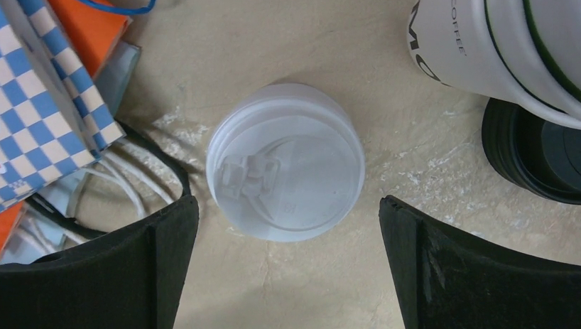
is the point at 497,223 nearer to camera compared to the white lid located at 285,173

No

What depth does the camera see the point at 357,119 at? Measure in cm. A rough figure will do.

It's 20 cm away.

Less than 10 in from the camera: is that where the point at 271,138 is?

Yes

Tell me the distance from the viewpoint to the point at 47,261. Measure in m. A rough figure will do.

I'd say 0.07 m.

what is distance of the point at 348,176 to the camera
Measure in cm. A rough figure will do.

Around 17 cm.

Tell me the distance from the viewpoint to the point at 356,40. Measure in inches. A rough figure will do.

Estimated at 7 in.

